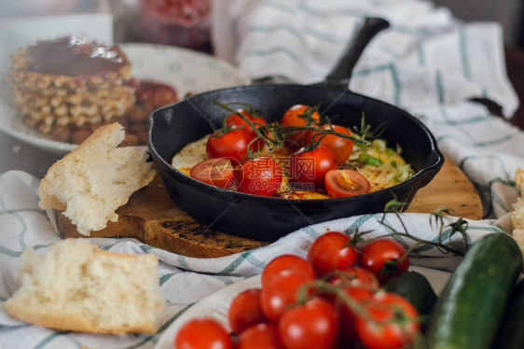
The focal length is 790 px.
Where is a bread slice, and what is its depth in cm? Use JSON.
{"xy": [88, 289], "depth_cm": 46.7}
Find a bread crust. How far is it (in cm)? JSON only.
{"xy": [96, 179], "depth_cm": 54.0}
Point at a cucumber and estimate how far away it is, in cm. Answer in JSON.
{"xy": [413, 290], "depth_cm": 44.8}
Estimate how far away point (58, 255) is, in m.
0.465
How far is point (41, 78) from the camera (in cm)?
64.2
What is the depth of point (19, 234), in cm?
53.3
